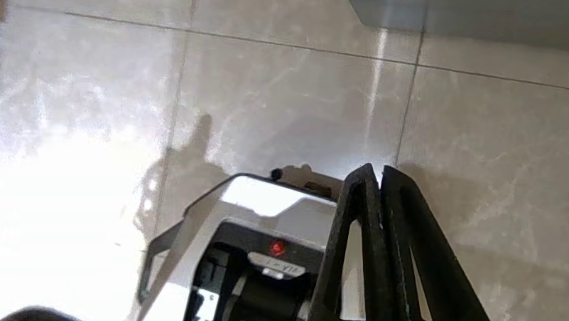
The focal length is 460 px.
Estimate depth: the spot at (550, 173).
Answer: About 96.8 centimetres
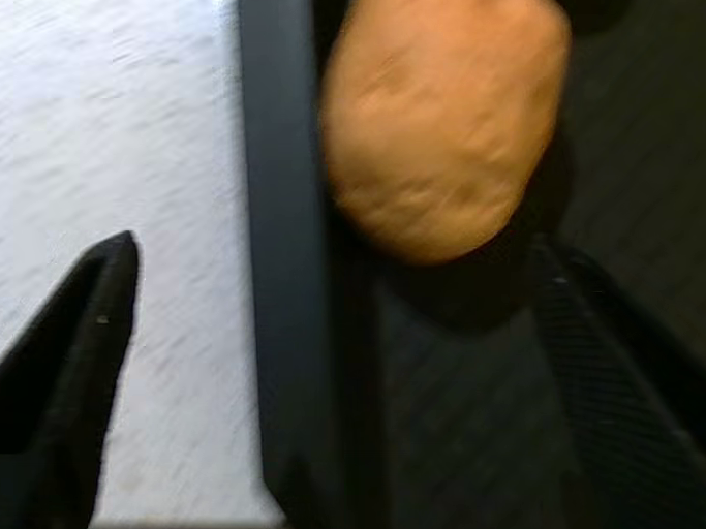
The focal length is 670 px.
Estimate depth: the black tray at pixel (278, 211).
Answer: About 21.1 centimetres
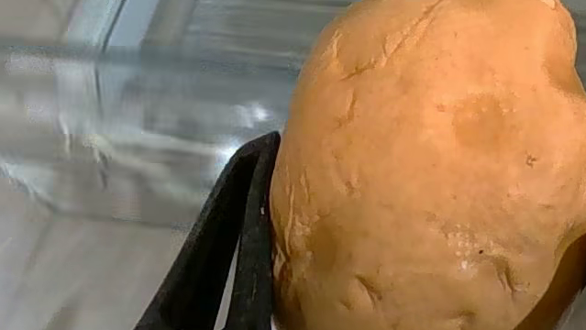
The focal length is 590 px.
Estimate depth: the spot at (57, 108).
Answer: About 27.4 centimetres
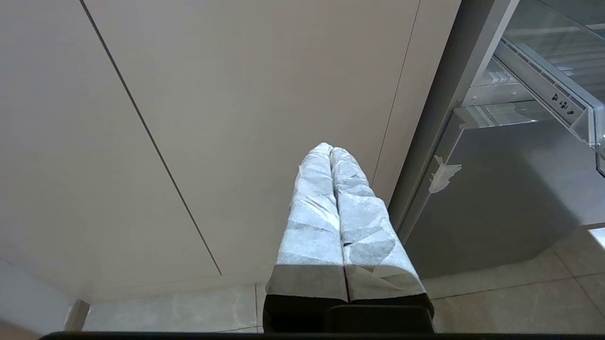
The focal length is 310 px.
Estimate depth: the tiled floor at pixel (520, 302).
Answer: About 111.2 centimetres
